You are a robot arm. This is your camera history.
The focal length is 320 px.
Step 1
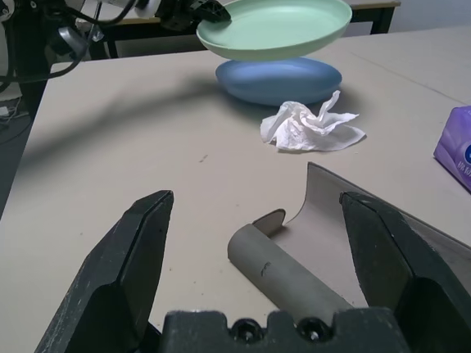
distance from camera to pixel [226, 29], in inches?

17.6 inches

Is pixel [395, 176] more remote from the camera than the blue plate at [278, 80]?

nope

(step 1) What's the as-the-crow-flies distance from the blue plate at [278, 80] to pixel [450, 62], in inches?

15.1 inches

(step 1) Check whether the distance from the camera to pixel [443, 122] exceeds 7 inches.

yep

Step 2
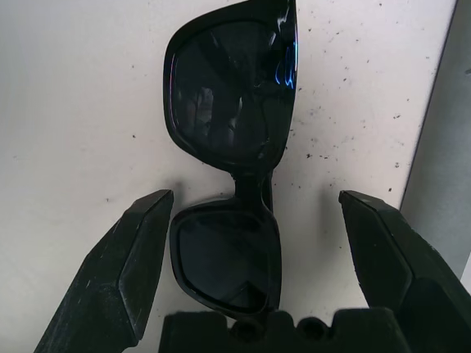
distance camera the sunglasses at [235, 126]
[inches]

4.9 inches

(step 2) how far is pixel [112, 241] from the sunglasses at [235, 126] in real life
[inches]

2.4 inches

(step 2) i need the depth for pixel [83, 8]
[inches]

4.7 inches

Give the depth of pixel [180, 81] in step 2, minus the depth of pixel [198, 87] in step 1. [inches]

-15.0 inches

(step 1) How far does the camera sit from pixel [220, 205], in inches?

11.2 inches

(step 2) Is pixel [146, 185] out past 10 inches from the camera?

nope

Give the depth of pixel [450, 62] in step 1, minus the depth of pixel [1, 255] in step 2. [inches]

19.7 inches

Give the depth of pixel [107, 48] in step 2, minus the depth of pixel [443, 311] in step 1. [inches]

2.1 inches

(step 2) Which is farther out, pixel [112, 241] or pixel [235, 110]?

pixel [235, 110]

